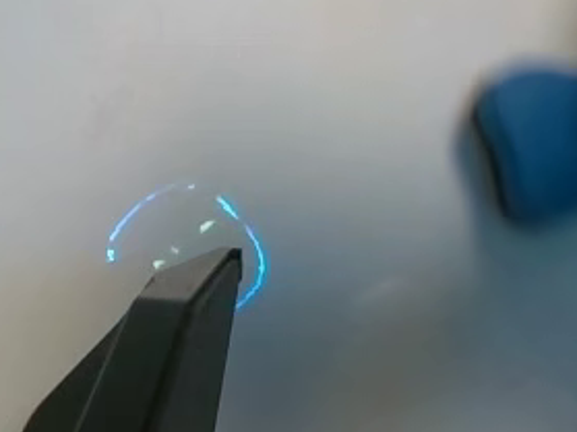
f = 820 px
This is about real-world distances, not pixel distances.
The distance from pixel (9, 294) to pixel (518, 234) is 11.6 centimeters.
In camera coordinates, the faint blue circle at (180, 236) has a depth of 16.9 centimeters.
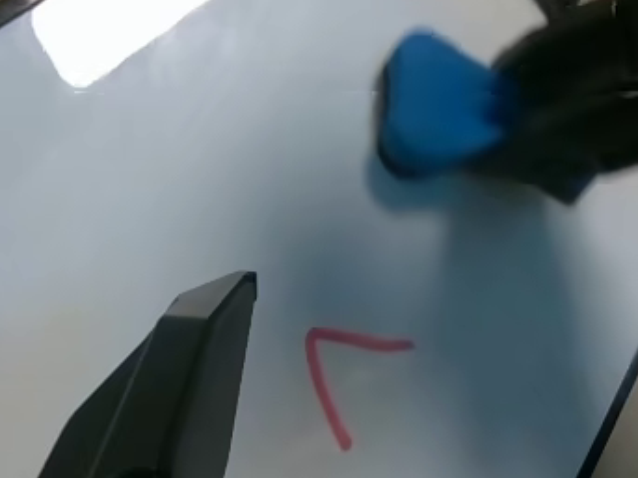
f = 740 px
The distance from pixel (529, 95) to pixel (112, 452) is 18.4 centimeters.
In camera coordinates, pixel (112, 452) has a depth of 8.1 centimeters.
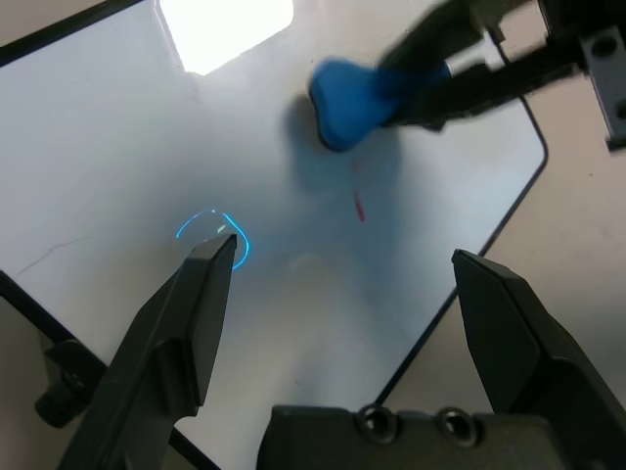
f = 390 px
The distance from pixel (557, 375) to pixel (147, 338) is 8.3 centimeters.
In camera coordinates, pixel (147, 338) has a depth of 7.7 centimeters.
